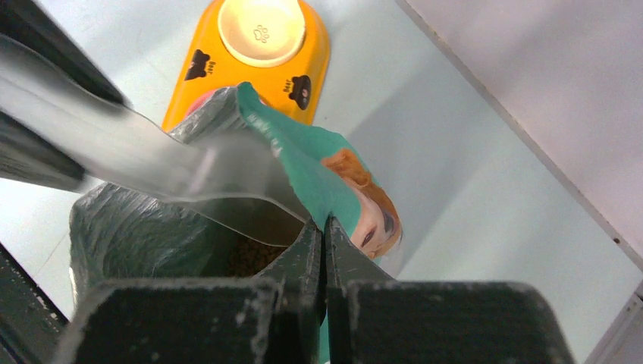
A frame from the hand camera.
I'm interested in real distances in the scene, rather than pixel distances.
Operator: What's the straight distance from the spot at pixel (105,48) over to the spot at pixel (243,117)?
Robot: Approximately 48.1 cm.
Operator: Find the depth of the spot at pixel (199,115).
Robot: Approximately 15.1 cm.
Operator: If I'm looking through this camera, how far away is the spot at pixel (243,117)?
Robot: Approximately 15.4 cm.
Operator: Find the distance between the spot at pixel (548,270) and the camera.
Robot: Approximately 54.8 cm.
